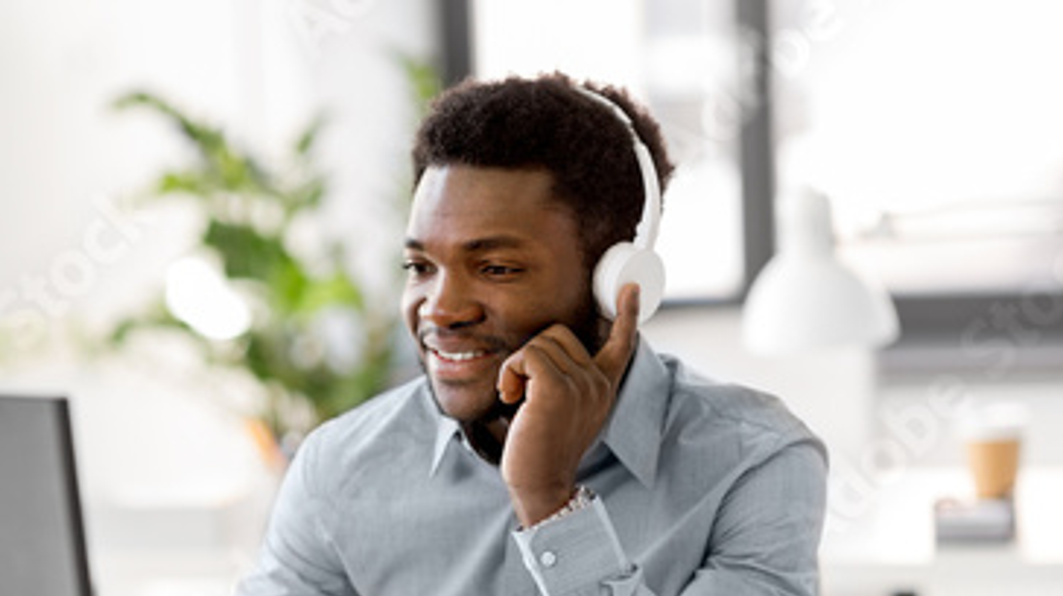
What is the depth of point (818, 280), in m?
4.835
